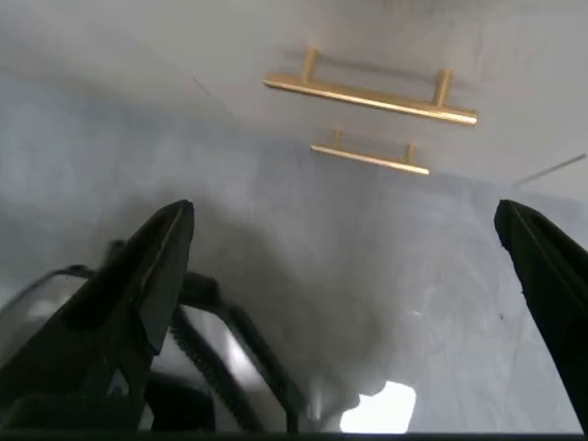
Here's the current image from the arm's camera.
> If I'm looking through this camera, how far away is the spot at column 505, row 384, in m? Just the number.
0.605
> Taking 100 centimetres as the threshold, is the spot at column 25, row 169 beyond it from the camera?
no
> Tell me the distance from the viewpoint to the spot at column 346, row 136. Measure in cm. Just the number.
47.5
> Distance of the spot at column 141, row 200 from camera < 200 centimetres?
yes
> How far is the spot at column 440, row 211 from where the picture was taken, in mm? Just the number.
640
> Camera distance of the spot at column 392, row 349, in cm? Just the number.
64.8
